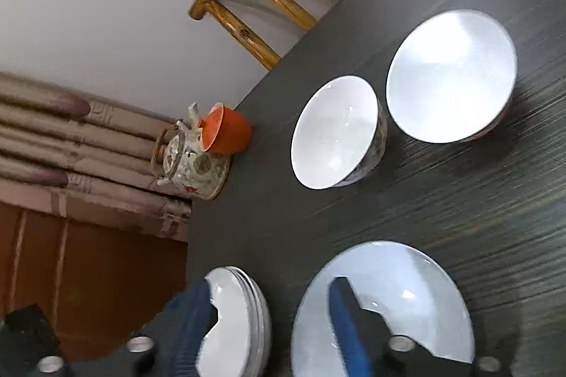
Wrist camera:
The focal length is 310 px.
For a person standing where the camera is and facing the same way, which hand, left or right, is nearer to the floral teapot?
left
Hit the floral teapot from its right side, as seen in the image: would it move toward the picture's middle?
no
